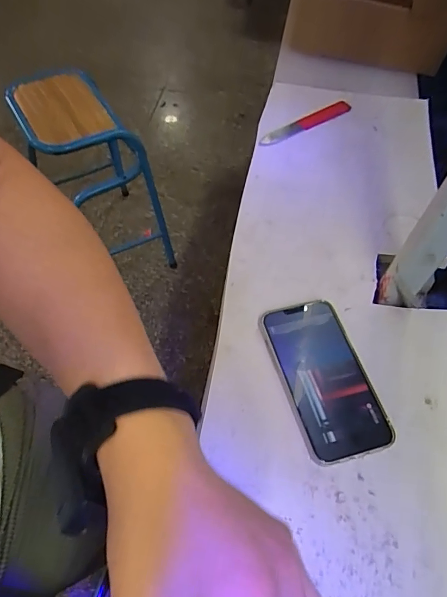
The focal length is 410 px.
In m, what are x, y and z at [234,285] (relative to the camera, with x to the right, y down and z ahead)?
(0.012, -0.011, 0.462)

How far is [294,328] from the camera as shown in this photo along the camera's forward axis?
1.396ft

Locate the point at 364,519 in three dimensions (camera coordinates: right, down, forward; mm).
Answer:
(120, 189, 335)

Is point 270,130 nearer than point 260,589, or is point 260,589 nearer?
point 260,589

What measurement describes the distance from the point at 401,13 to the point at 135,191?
1.025 m

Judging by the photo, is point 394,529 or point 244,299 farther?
point 244,299

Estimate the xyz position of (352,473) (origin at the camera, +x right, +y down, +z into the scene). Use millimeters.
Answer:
(115, 157, 354)

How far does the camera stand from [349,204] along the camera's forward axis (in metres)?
0.557

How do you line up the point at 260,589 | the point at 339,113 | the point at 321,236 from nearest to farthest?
the point at 260,589
the point at 321,236
the point at 339,113

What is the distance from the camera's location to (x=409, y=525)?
13.21 inches

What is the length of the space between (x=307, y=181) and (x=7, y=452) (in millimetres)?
491

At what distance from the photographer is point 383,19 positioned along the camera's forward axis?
28.77 inches

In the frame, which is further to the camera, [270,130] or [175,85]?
[175,85]

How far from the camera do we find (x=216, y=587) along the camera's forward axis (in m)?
0.154

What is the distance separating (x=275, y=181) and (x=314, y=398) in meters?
0.313

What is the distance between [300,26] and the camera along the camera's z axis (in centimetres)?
77.8

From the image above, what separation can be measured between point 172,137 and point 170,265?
69.7 centimetres

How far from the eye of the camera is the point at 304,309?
441mm

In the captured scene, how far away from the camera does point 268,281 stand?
0.472 meters

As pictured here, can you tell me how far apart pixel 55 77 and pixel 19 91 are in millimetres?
97

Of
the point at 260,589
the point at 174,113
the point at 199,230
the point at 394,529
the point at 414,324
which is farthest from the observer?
the point at 174,113

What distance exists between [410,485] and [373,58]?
2.378 feet

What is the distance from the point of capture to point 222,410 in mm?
390
